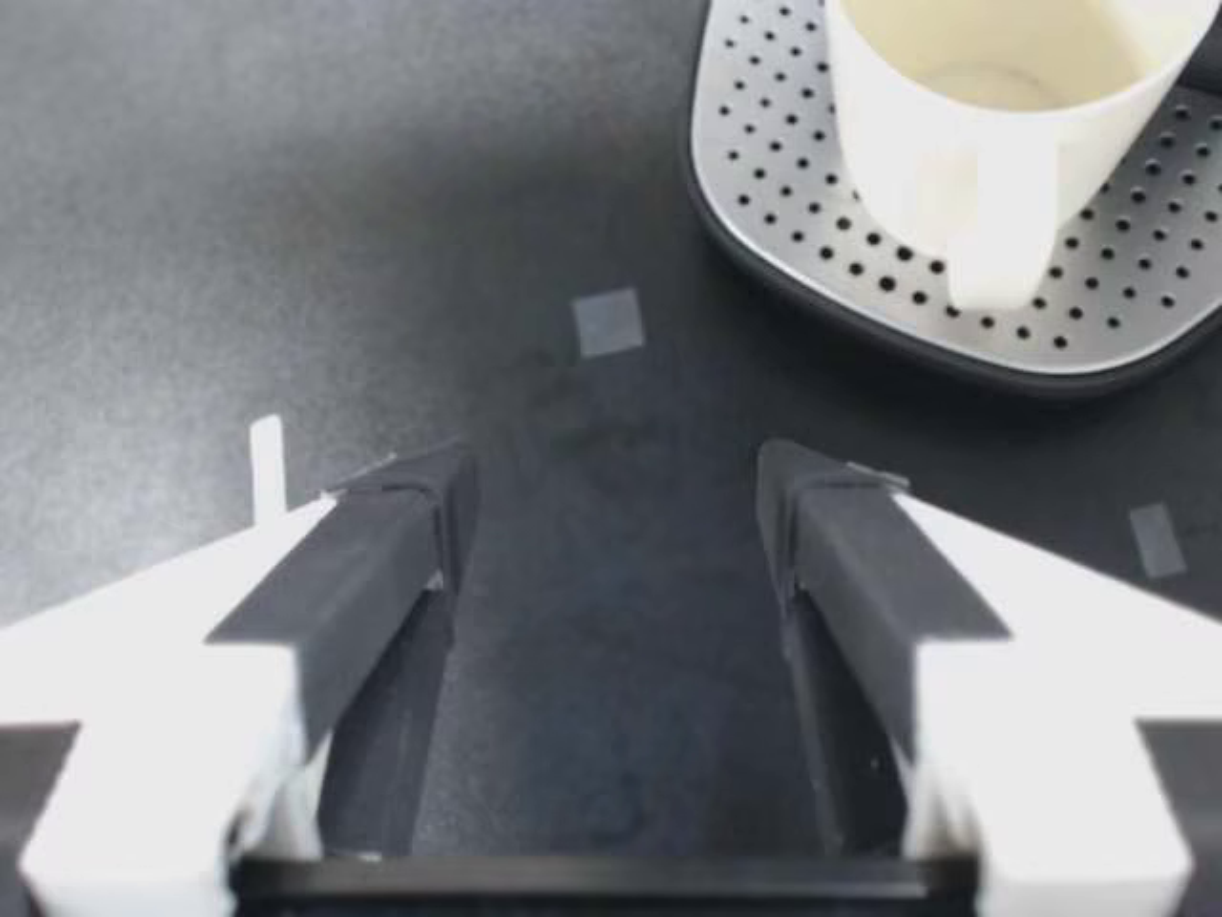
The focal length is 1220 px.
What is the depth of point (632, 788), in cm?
32.9
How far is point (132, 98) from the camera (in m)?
0.41
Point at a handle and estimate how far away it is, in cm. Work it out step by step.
Location: (999, 258)
Opposite edges: (975, 216), (1055, 236)
Apparent size = √((1055 - 975)² + (236 - 216)²) = 82 px
True size ≈ 1.6 cm
Distance from the camera = focal length · true size / apparent size = 1220 · 1.6 / 82 = 23.8 cm
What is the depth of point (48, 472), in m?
0.38
